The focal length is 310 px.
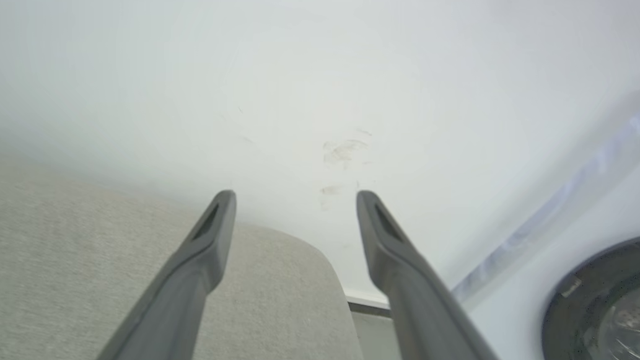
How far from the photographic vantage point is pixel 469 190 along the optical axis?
66.7 cm

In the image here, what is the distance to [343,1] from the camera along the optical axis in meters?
0.454

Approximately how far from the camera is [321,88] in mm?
517

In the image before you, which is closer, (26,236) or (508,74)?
(26,236)

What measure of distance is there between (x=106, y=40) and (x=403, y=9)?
0.453 m

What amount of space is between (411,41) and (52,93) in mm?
590

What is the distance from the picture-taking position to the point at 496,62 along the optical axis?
1.741ft

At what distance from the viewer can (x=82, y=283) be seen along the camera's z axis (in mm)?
260

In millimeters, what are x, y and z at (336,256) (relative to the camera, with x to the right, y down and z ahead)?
(38, 184, 734)

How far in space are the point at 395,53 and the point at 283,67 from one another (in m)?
0.183

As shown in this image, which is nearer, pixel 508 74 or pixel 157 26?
pixel 157 26

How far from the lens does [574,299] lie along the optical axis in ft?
1.956

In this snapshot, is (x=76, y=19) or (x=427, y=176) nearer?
(x=76, y=19)

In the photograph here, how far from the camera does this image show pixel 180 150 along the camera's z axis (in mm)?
537

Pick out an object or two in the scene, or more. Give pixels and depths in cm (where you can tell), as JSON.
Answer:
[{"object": "washer door", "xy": [621, 321]}, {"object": "wall", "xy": [267, 55], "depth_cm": 47.7}]

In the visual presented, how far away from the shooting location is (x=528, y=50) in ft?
1.719

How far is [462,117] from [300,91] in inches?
11.81

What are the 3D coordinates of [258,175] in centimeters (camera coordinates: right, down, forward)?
(-12.2, -1.0, 58.7)
